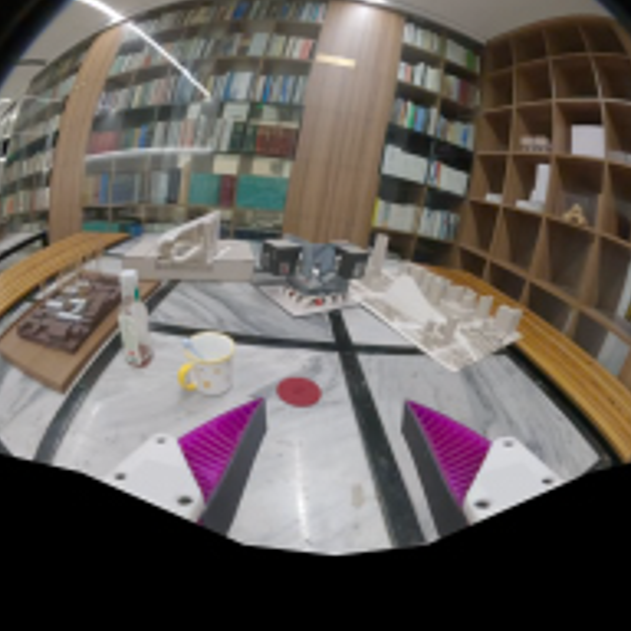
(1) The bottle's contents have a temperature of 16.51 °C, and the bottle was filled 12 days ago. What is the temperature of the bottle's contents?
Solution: The bottle's contents are at 16.51 °C.
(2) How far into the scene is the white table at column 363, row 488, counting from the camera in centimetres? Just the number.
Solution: 37.6
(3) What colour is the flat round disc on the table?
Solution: Dark red
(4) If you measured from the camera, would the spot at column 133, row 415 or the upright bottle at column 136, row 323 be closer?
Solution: spot at column 133, row 415
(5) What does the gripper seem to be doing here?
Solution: Perhaps moving the mug onto the round disc
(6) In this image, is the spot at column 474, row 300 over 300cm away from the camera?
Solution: no
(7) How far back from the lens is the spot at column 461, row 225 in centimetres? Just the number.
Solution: 252.2
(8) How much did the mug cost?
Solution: Can't tell from the photo
